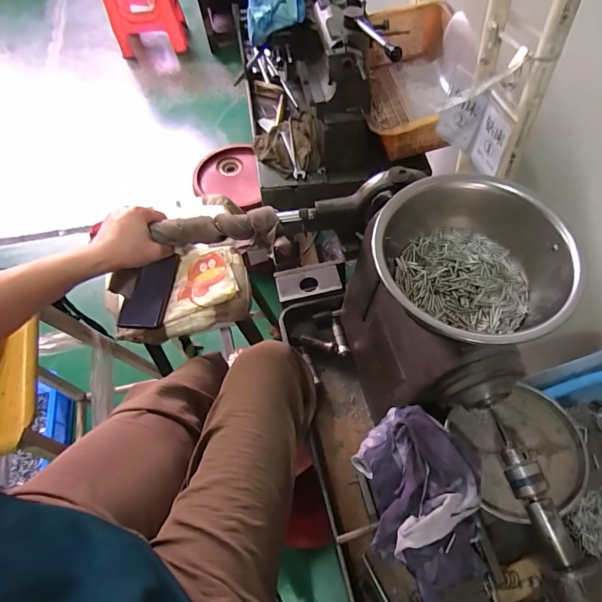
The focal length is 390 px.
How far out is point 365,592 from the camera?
45.5 cm

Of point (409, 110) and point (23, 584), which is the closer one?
point (23, 584)

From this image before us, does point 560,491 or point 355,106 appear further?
point 355,106

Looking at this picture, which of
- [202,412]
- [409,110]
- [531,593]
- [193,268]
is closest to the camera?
[531,593]

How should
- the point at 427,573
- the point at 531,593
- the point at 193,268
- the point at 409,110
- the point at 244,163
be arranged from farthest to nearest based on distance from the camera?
the point at 244,163 > the point at 409,110 > the point at 193,268 > the point at 531,593 > the point at 427,573

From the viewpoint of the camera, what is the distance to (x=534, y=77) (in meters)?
0.447

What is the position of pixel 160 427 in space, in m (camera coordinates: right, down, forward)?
(-0.199, 0.185, 0.574)

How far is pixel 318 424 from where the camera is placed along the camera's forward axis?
60.1cm

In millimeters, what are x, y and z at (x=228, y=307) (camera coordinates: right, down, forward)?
(-130, 17, 752)

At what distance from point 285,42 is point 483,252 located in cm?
68.8

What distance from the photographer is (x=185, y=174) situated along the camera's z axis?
8.752 feet

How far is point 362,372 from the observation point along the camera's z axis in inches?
23.39

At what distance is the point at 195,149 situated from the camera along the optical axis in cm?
250.4

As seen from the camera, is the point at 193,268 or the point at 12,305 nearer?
the point at 12,305

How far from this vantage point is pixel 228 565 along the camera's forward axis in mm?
369

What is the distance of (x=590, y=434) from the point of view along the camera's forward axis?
397 millimetres

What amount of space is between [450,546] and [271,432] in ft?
0.765

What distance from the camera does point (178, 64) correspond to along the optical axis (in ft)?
8.474

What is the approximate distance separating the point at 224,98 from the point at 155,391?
216.2cm

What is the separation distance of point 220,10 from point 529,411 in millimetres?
2784

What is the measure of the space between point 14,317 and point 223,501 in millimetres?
281

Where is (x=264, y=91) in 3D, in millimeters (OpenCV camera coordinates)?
(-85, -538, 1118)

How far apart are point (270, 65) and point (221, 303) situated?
0.735 meters
